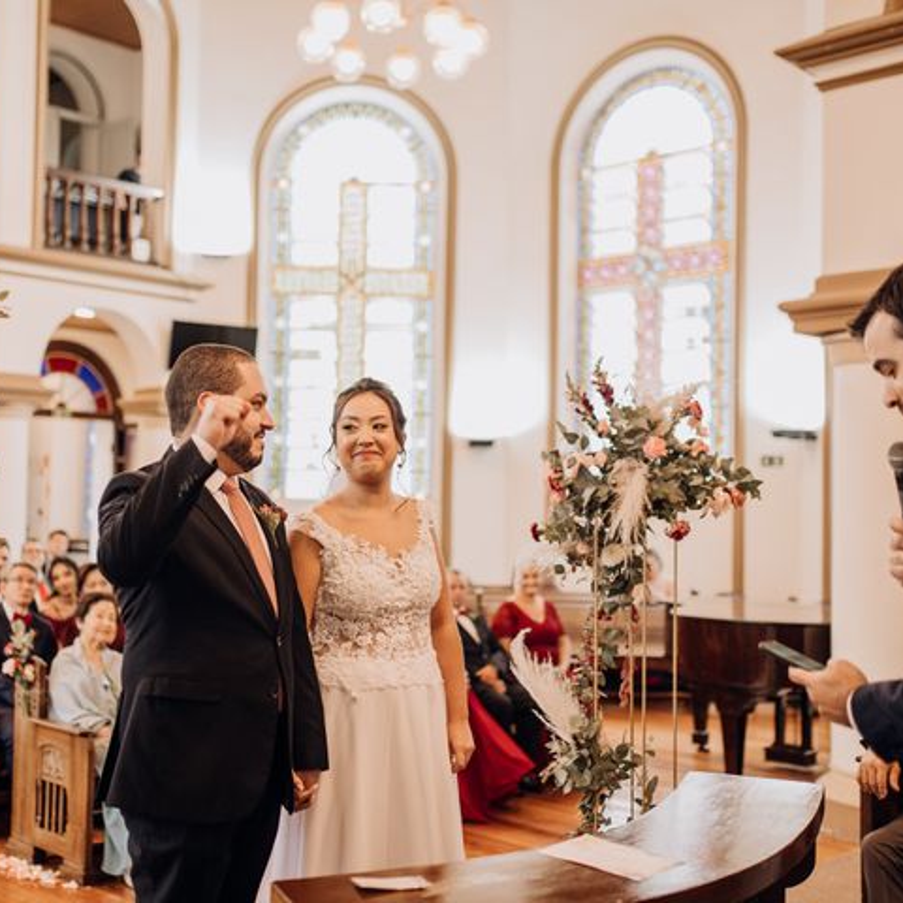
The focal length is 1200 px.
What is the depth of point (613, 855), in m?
2.338
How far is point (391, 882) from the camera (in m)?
2.123
